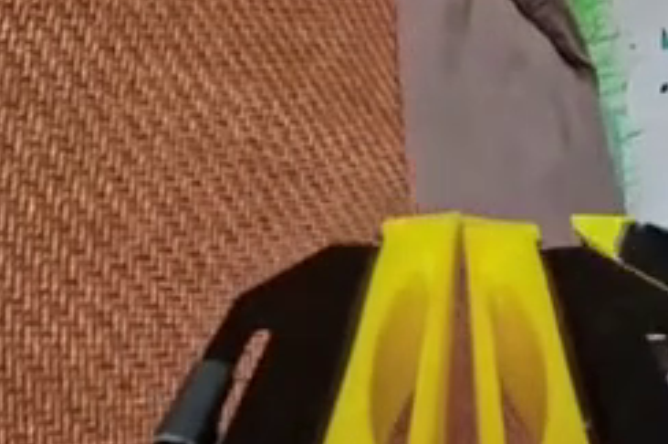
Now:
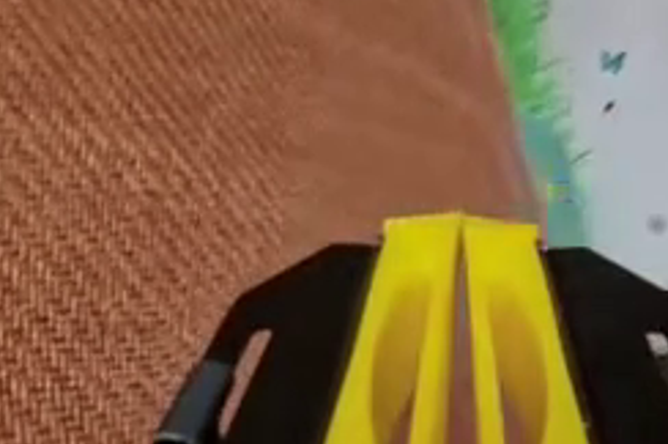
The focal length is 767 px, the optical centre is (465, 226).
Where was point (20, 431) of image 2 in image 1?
[118, 364]
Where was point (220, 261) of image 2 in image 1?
[310, 213]
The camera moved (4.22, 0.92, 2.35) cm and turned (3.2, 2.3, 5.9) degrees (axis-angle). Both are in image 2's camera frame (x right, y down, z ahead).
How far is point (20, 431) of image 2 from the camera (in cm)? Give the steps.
Same point in image 1: (118, 364)
Lens distortion: too large to triangulate
Depth by eye ≈ 38.5 cm
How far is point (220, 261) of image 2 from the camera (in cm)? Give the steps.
Same point in image 1: (310, 213)
Lens distortion: too large to triangulate
Depth by eye ≈ 56.6 cm
